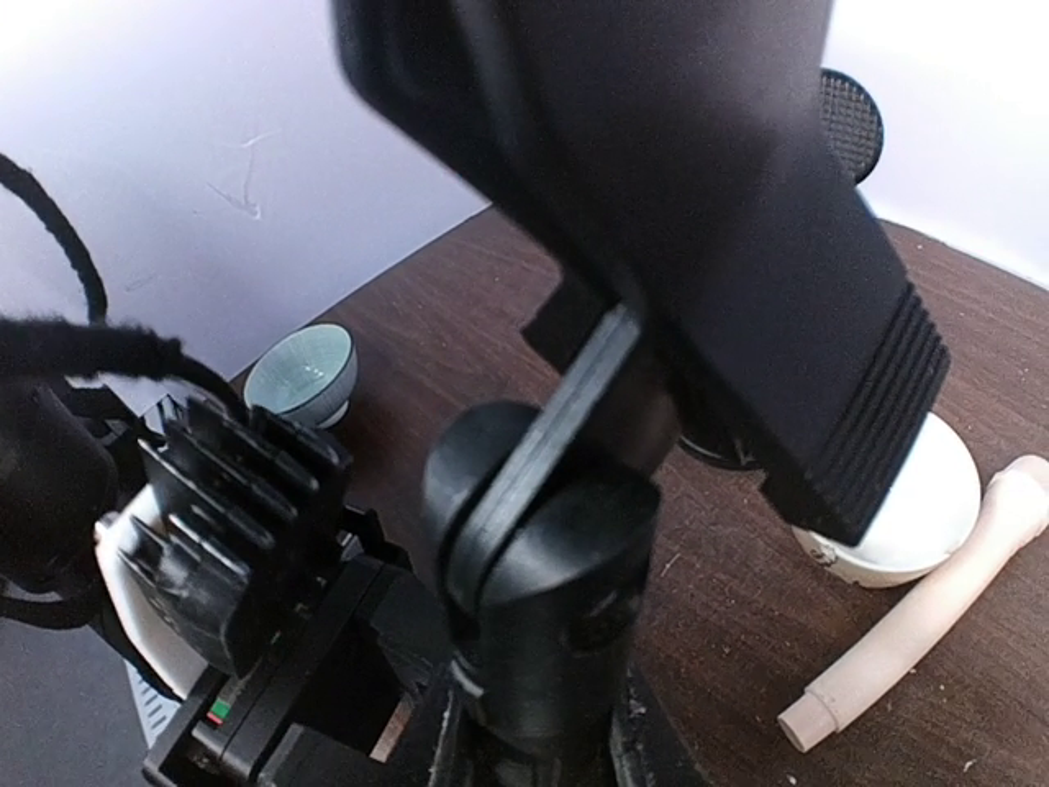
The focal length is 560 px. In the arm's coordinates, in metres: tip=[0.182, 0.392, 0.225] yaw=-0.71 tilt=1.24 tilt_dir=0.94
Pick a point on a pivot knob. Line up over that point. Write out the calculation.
Pivot knob: pixel (549, 532)
Going straight down, the gripper lands at: (541, 687)
Offset right in the picture ≈ 0.015 m
Offset up in the picture ≈ -0.003 m
Picture right, in the arm's axes = (cos(yaw), sin(yaw)) = (cos(-0.71), sin(-0.71)) = (0.758, -0.652)
Picture up, in the arm's axes = (-sin(yaw), cos(yaw)) = (0.652, 0.758)
Move = offset right × picture right + offset up × picture up = 0.015 × (0.758, -0.652) + (-0.003) × (0.652, 0.758) = (0.009, -0.012) m
Target = tip + move = (0.182, 0.392) + (0.009, -0.012) = (0.191, 0.380) m
Distance to move = √(0.009² + (-0.012)²) = 0.015 m
Lined up before moving (within 0.02 m)? 0.015 < 0.02, so yes
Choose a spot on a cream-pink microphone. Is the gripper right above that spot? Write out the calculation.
Cream-pink microphone: pixel (921, 612)
Going straight down, the gripper lands at: (541, 687)
Offset right in the picture ≈ 0.162 m
Offset up in the picture ≈ 0.054 m
Picture right, in the arm's axes = (cos(yaw), sin(yaw)) = (cos(-0.71), sin(-0.71)) = (0.758, -0.652)
Picture up, in the arm's axes = (-sin(yaw), cos(yaw)) = (0.652, 0.758)
Move = offset right × picture right + offset up × picture up = 0.162 × (0.758, -0.652) + 0.054 × (0.652, 0.758) = (0.158, -0.065) m
Target = tip + move = (0.182, 0.392) + (0.158, -0.065) = (0.340, 0.327) m
Distance to move = √(0.158² + (-0.065)²) = 0.171 m
Lined up (within 0.02 m)? 0.171 ≥ 0.02, so no
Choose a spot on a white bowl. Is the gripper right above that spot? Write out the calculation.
White bowl: pixel (900, 522)
Going straight down, the gripper lands at: (541, 687)
Offset right in the picture ≈ 0.178 m
Offset up in the picture ≈ 0.117 m
Picture right, in the arm's axes = (cos(yaw), sin(yaw)) = (cos(-0.71), sin(-0.71)) = (0.758, -0.652)
Picture up, in the arm's axes = (-sin(yaw), cos(yaw)) = (0.652, 0.758)
Move = offset right × picture right + offset up × picture up = 0.178 × (0.758, -0.652) + 0.117 × (0.652, 0.758) = (0.211, -0.027) m
Target = tip + move = (0.182, 0.392) + (0.211, -0.027) = (0.393, 0.365) m
Distance to move = √(0.211² + (-0.027)²) = 0.213 m
Lined up (within 0.02 m)? 0.213 ≥ 0.02, so no
